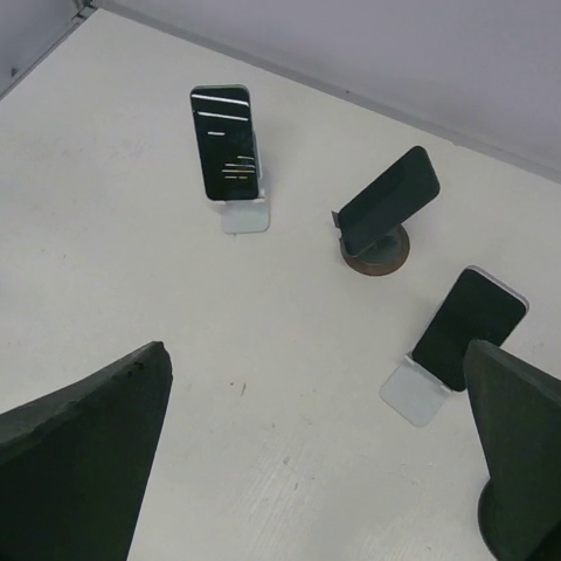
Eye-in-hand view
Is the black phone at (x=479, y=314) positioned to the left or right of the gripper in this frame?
right
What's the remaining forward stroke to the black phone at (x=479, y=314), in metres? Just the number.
0.208
